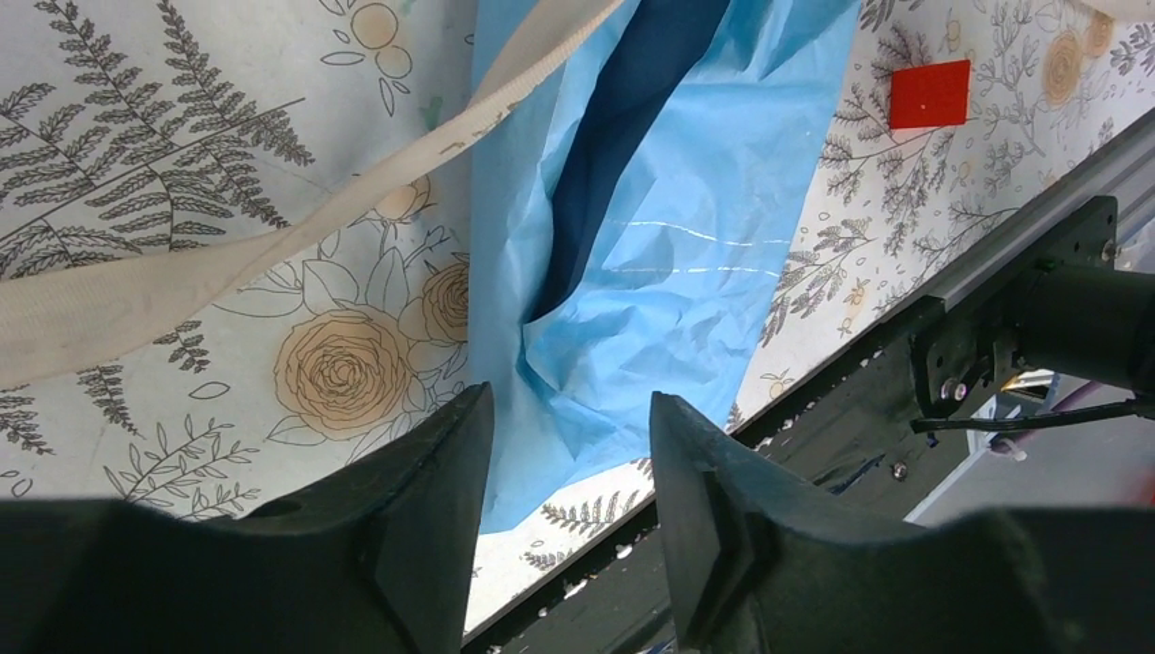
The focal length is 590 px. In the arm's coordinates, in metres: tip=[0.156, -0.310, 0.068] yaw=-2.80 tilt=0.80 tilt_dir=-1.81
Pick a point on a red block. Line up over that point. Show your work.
Red block: at (928, 87)
Going straight down, the gripper lands at: (541, 388)
Offset right in the image ≈ 0.194 m
Offset up in the image ≈ 0.099 m
Image right, in the arm's axes = (cos(yaw), sin(yaw)) = (cos(-2.80), sin(-2.80)) = (-0.942, -0.335)
Image up, in the arm's axes = (-sin(yaw), cos(yaw)) = (0.335, -0.942)
Move = offset right × image right + offset up × image up = 0.194 × (-0.942, -0.335) + 0.099 × (0.335, -0.942) = (-0.150, -0.158) m
Goal = tip + move = (0.156, -0.310) + (-0.150, -0.158) = (0.006, -0.468) m
Distance to move = √((-0.150)² + (-0.158)²) = 0.218 m
Lined up before moving (within 0.02 m)? 0.218 ≥ 0.02, so no
